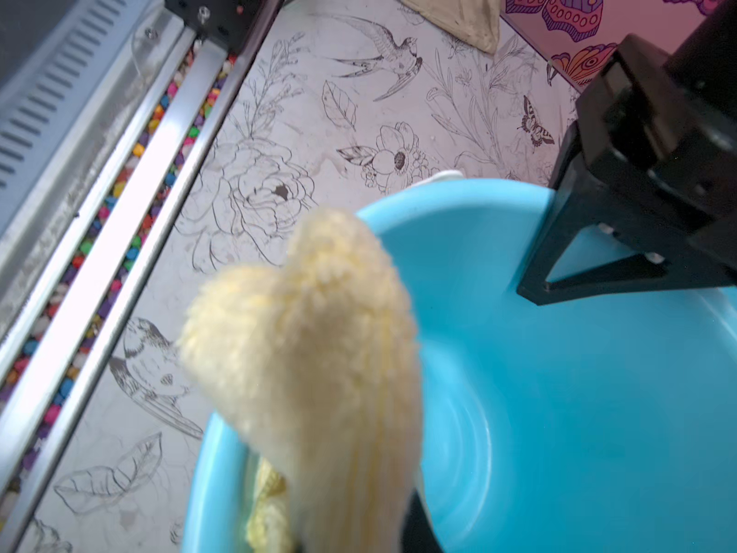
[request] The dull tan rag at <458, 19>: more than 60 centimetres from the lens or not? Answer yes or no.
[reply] no
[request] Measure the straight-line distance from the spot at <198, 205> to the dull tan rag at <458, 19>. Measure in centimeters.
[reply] 44.0 centimetres
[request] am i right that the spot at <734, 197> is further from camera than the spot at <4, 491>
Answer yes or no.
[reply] no
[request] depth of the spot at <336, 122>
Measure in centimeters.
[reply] 35.4 centimetres
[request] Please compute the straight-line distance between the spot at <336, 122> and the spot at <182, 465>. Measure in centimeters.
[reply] 34.3 centimetres
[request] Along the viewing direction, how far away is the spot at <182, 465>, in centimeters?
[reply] 25.5 centimetres
